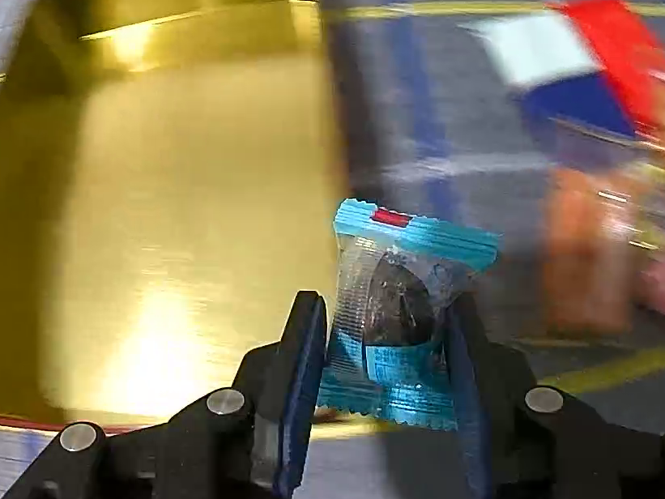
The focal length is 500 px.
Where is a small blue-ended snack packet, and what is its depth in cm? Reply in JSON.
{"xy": [403, 266], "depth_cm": 11.5}
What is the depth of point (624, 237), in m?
0.193
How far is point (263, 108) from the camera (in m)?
0.252
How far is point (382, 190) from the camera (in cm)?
23.0
